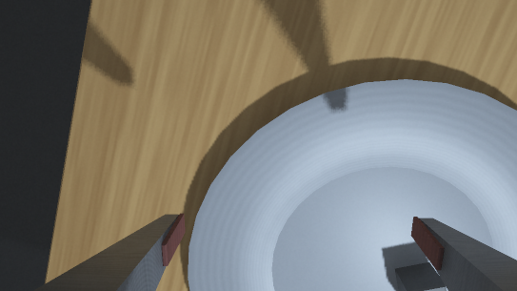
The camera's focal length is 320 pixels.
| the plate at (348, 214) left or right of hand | right |
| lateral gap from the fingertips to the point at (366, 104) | 42 mm right |
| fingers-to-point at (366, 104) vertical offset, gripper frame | 44 mm up |
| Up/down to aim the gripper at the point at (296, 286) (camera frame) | down |
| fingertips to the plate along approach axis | 64 mm |
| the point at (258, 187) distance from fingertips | 62 mm |
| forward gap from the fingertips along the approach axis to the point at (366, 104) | 56 mm |
